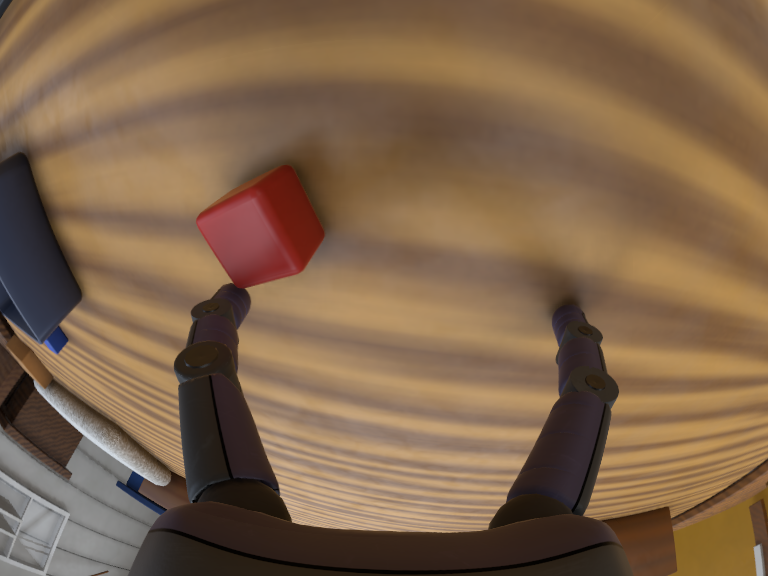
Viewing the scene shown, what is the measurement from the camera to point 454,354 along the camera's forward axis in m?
0.164

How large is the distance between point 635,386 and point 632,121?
171mm

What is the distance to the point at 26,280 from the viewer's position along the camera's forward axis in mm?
141

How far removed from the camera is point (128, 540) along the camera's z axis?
193.9 centimetres

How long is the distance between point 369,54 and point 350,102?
0.019 meters

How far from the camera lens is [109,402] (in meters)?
0.454

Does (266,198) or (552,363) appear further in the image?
(552,363)

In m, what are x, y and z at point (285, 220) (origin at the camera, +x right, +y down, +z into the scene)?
(-0.033, -0.023, 0.103)

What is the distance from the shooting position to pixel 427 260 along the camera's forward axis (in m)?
0.131

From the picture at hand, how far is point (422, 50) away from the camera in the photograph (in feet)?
0.268

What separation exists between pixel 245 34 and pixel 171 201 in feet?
0.299

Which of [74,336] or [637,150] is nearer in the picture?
[637,150]

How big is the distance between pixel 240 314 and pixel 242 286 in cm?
1.3

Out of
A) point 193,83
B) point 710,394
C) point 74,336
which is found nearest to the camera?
point 193,83

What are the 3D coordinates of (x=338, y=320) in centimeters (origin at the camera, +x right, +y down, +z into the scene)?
(-2.4, 1.7, 16.3)

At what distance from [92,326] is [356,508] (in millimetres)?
478

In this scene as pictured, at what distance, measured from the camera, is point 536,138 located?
3.64 inches

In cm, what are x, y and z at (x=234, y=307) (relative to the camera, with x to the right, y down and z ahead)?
(-6.1, 0.8, 12.0)

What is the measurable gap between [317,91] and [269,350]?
15.4 centimetres

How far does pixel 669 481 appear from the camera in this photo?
28.6cm

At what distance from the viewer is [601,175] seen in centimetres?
9.4

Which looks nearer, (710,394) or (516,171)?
(516,171)

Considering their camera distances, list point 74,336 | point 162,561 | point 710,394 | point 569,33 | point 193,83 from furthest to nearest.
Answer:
point 74,336
point 710,394
point 193,83
point 569,33
point 162,561
